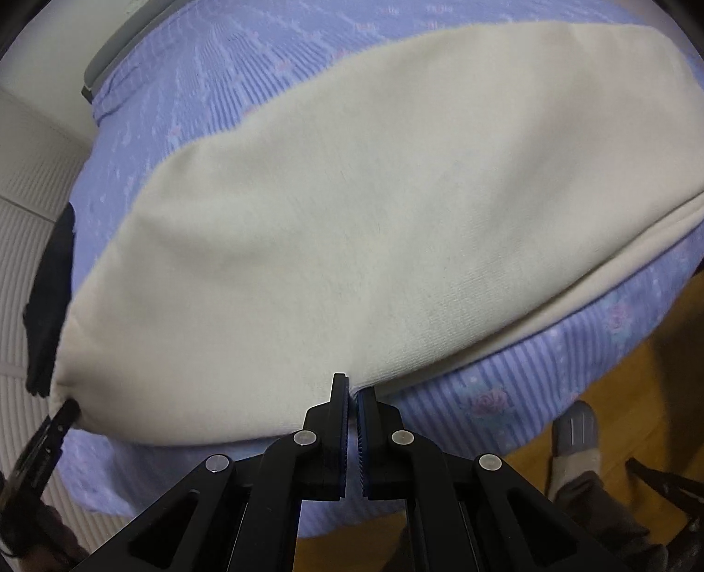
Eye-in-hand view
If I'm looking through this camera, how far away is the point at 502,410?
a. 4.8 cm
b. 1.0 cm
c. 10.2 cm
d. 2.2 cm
c. 10.2 cm
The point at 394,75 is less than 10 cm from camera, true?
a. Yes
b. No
b. No
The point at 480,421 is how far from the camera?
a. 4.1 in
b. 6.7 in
a. 4.1 in
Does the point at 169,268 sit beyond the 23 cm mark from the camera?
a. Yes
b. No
b. No
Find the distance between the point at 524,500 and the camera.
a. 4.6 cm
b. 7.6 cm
a. 4.6 cm
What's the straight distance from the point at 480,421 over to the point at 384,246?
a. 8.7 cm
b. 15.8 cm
a. 8.7 cm
